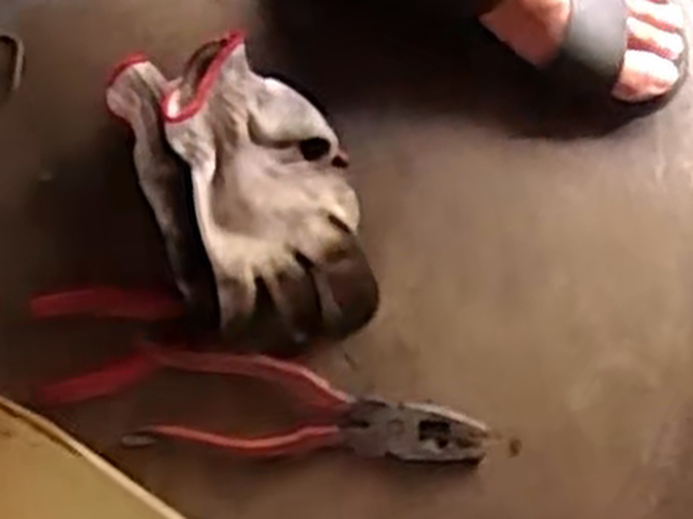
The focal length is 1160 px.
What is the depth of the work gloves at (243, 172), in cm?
64.4
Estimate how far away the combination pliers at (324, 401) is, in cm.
62.7
